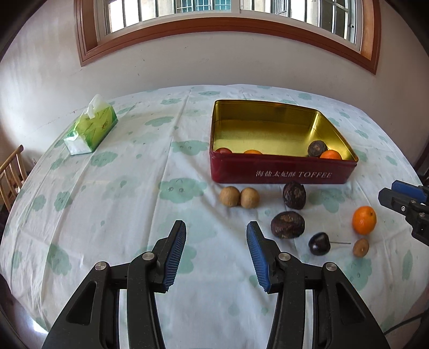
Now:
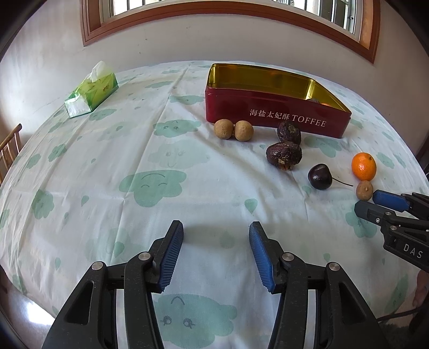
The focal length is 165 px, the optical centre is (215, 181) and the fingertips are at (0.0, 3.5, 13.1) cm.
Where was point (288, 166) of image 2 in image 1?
[290, 237]
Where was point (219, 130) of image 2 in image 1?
[225, 201]
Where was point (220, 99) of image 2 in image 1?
[225, 163]
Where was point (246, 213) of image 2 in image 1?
[250, 287]
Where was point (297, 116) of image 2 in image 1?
[303, 172]
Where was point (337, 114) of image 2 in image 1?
[343, 165]
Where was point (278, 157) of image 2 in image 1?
[282, 234]
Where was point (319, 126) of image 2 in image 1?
[325, 178]
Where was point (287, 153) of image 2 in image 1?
[290, 231]
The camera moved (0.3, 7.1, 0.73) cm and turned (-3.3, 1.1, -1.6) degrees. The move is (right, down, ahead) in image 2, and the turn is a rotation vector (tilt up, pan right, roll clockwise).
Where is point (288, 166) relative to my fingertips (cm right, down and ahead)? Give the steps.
In image 1: (290, 237)
Lens distortion: too large to triangulate
Depth ≈ 15.9 cm
Right of the camera ≈ 7.5 cm
Down from the camera ≈ -1.6 cm
From the fingertips = (right, down, depth) − fingertips = (7.5, -1.6, 15.9) − (0.0, 3.5, 13.1) = (7.5, -5.1, 2.8) cm
If I closed now, would that point be between the fingertips? no
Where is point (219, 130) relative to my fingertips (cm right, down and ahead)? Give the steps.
In image 1: (225, 201)
Lens distortion: small
Corrected for the turn = (225, 201) rotated by (3.3, -1.1, 1.6) degrees = (221, 192)
Parallax in y = 192 − 130 = 62 px
Pixels from centre = 192 − 181 = 11 px
Depth = (focal length × move down − pixels from centre × move ahead) ÷ parallax = (165 × 7.1 − 11 × 0.73) ÷ 62 = (1171.5 − 8.03) ÷ 62 = 1163.47 ÷ 62 = 18.8 cm
Right of the camera ≈ 0.5 cm
Down from the camera ≈ -6.0 cm
From the fingertips = (right, down, depth) − fingertips = (0.5, -6.0, 18.8) − (0.0, 3.5, 13.1) = (0.5, -9.5, 5.7) cm
If I closed now, would that point be between the fingertips? no
